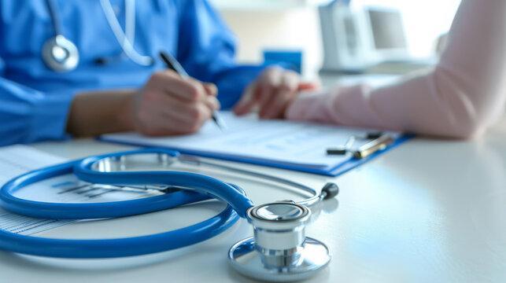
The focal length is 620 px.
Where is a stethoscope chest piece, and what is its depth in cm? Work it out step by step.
Pixel: (60, 54)
Edges: (46, 42), (75, 67)
Size in pixels = sqrt((75 - 46)^2 + (67 - 42)^2) = 38 px
Physical size: about 5.3 cm
Depth = focal length * physical size / size in pixels = 620 * 5.3 / 38 = 86.5 cm
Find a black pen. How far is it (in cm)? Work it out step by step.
Pixel: (185, 75)
Edges: (162, 51), (225, 128)
Size in pixels = sqrt((225 - 162)^2 + (128 - 51)^2) = 99 px
Physical size: about 11.9 cm
Depth = focal length * physical size / size in pixels = 620 * 11.9 / 99 = 74.5 cm
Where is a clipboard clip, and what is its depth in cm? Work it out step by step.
Pixel: (363, 148)
Edges: (326, 153), (393, 139)
Size in pixels = sqrt((393 - 326)^2 + (153 - 139)^2) = 68 px
Physical size: about 6.6 cm
Depth = focal length * physical size / size in pixels = 620 * 6.6 / 68 = 60.2 cm
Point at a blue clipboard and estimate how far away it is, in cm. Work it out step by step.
Pixel: (319, 171)
Edges: (97, 138), (413, 136)
Size in pixels = sqrt((413 - 97)^2 + (138 - 136)^2) = 316 px
Physical size: about 28.3 cm
Depth = focal length * physical size / size in pixels = 620 * 28.3 / 316 = 55.5 cm
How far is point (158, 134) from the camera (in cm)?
70.1
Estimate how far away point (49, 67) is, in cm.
87.5
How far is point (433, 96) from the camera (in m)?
0.65
